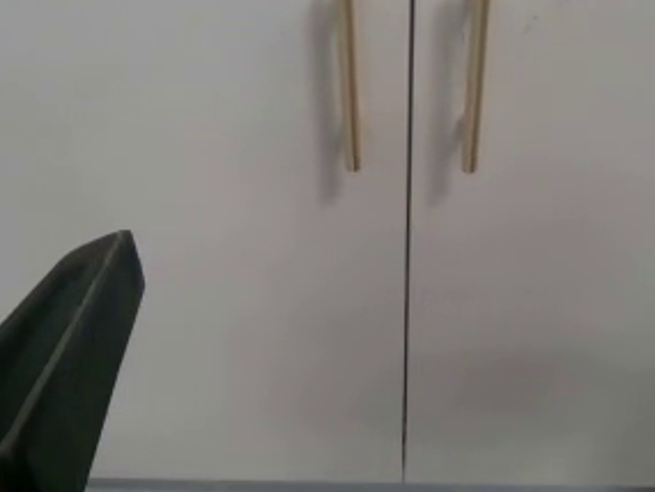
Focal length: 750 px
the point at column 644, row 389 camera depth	27 inches.
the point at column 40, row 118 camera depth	20 inches.
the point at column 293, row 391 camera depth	28 inches.
